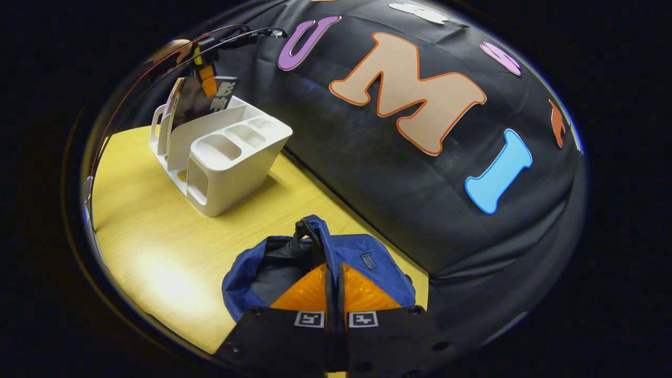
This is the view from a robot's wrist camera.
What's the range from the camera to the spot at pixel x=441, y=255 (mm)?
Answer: roughly 488 millimetres
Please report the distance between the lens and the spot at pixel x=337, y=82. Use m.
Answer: roughly 0.386 metres
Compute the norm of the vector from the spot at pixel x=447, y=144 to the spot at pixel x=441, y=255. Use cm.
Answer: roughly 43.4 centimetres
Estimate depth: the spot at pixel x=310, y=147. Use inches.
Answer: roughly 21.0 inches
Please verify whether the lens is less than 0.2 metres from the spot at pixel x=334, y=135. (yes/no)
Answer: no
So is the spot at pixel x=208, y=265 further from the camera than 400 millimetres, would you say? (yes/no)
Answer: no
